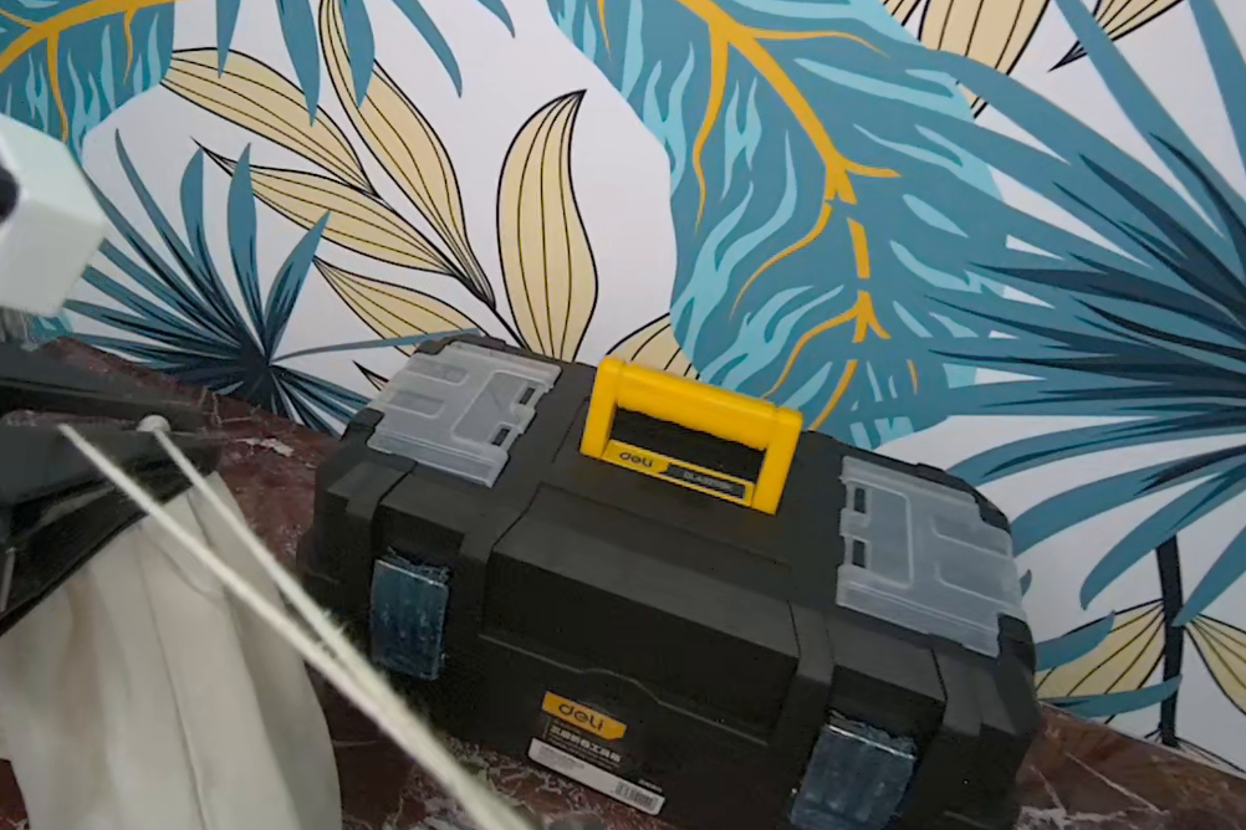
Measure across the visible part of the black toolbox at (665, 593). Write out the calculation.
Actual size ≈ 39.2 cm
Edges: (327, 460), (1032, 738)
Size in the image = √((1032 − 327)² + (738 − 460)²) = 758 px
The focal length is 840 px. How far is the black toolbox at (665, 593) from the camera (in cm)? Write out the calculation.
Depth = focal length × actual size / size in the image = 840 × 39.2 / 758 = 43.4 cm
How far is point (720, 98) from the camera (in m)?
0.55
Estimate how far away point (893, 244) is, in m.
0.56
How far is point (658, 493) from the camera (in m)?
0.49
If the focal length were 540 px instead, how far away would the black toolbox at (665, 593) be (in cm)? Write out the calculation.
Depth = focal length × actual size / size in the image = 540 × 39.2 / 758 = 27.9 cm
